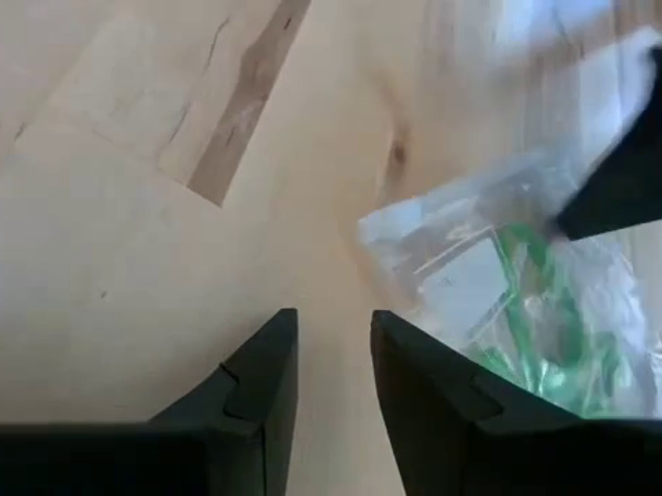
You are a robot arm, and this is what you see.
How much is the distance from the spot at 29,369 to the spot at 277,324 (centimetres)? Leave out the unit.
4.4
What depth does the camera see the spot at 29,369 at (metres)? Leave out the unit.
0.064
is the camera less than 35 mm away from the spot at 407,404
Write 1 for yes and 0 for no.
0
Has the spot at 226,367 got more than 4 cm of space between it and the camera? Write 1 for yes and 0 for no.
1
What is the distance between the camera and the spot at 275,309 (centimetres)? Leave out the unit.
9.7
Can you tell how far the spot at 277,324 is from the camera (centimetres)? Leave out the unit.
9.1
